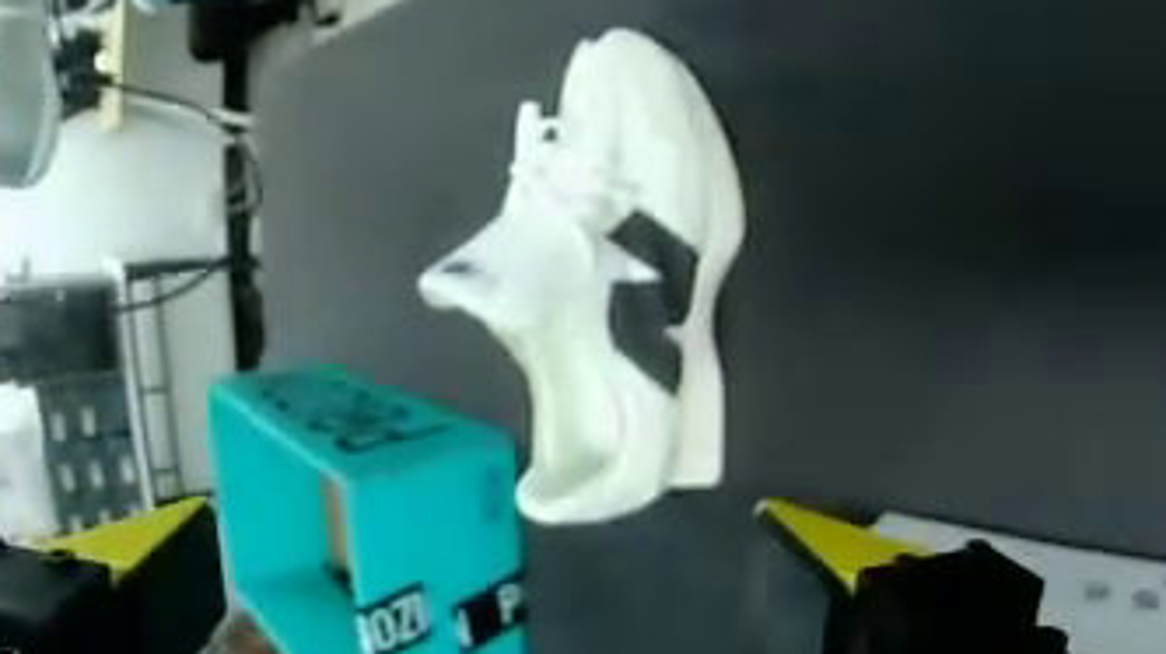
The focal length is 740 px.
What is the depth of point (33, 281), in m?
2.61
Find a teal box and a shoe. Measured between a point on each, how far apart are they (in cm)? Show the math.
Teal box: pixel (365, 505), depth ≈ 51.0 cm
Shoe: pixel (607, 250), depth ≈ 40.0 cm
Gap in the image plane ≈ 24.4 cm
Depth gap = 51.0 - 40.0 = 11.0 cm
Straight-line distance = √(gap in the image plane² + depth gap²) = √(24.4² + 11.0²) = 26.8 cm
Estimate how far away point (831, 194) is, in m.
0.36
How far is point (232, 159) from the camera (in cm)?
326.6
